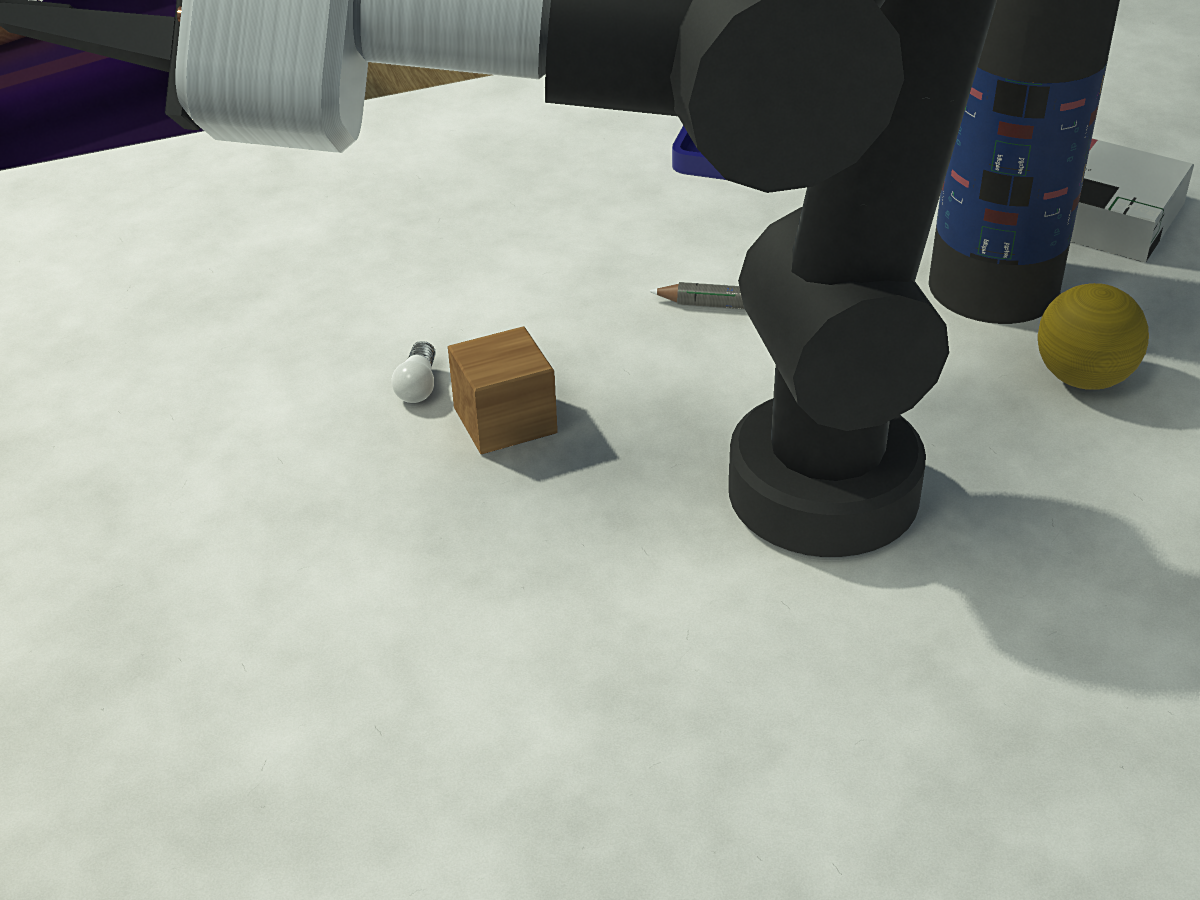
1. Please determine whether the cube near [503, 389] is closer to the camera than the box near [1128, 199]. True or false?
true
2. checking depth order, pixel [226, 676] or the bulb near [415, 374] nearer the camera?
pixel [226, 676]
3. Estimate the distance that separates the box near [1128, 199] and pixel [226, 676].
59.7 cm
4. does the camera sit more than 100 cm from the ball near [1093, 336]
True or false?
false
